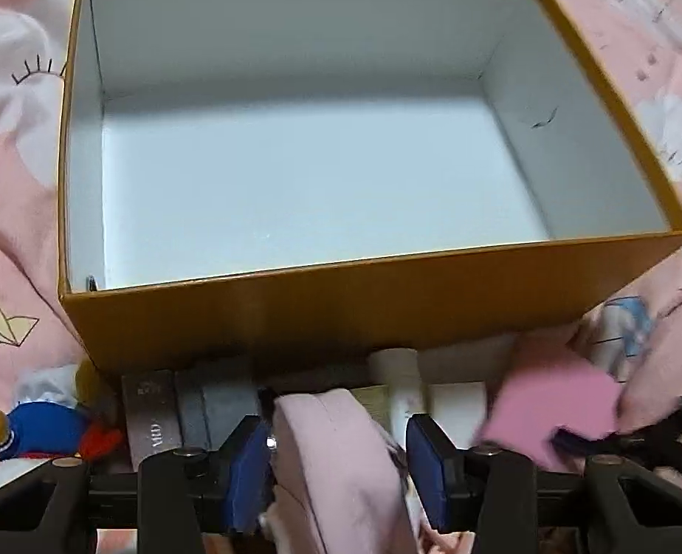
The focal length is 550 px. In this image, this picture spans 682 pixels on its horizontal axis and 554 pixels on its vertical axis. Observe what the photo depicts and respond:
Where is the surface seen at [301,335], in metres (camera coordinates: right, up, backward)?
(-0.017, -0.025, -0.230)

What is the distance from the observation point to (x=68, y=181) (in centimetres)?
19.1

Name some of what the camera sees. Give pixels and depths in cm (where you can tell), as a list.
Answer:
- small plush toy [43, 418]: 20.2 cm
- pale pink pouch [338, 470]
- empty orange box [375, 315]: 23.1 cm
- case [552, 407]: 27.8 cm

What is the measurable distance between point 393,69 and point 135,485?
36.7 cm

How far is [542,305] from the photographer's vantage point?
11.04 inches

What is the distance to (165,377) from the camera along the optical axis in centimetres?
22.4

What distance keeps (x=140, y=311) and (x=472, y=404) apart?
193mm

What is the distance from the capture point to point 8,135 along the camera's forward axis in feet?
0.931

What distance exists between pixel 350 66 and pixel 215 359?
252 millimetres

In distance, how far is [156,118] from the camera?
337 mm

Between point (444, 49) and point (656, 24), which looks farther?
point (656, 24)

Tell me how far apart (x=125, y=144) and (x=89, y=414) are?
0.605 feet

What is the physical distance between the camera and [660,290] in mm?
302

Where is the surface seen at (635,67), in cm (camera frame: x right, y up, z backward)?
(27.7, 19.9, -43.1)

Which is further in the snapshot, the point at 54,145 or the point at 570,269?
the point at 54,145

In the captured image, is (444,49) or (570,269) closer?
(570,269)

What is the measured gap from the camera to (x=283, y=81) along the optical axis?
1.209ft

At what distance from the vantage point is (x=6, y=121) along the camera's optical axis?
0.937 ft
